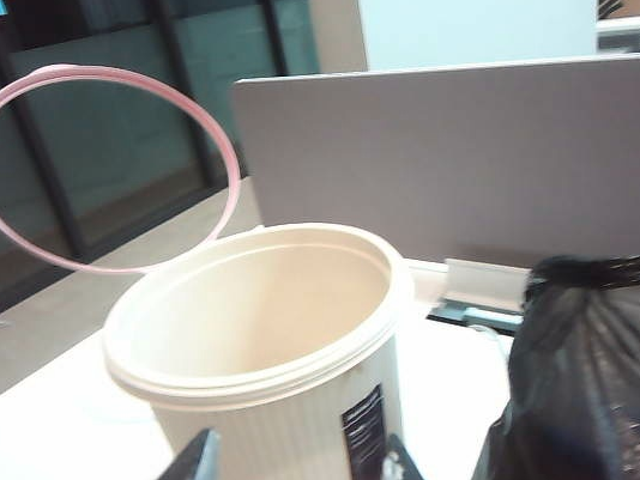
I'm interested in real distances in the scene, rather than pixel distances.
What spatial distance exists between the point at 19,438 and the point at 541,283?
0.697 meters

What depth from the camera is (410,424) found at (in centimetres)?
63.3

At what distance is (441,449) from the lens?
0.591m

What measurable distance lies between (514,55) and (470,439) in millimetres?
1908

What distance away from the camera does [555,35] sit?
2.125 metres

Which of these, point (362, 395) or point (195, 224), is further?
point (195, 224)

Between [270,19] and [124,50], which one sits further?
[270,19]

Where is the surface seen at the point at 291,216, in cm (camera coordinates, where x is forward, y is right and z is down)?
(104.8, -5.4, -4.6)

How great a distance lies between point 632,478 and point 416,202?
0.596 meters

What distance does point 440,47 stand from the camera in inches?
81.76

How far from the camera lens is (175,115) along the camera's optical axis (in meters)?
3.596

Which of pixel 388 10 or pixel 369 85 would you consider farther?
pixel 388 10

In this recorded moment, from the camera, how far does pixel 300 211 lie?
3.380 feet

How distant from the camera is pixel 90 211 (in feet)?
10.510

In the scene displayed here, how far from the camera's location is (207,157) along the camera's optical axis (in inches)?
149.09

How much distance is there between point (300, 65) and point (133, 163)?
5.680ft

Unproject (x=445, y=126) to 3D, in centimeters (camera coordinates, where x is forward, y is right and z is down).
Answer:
(78.1, 18.2, -16.5)

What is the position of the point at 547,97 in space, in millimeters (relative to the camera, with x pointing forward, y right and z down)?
(683, 290, -182)

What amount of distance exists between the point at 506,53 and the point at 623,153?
1.630 meters

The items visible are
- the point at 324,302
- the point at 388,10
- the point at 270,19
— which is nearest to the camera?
the point at 324,302

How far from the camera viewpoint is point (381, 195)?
2.974 ft

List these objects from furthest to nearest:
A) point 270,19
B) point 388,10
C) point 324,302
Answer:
point 270,19
point 388,10
point 324,302

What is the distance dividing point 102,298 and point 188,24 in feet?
6.247
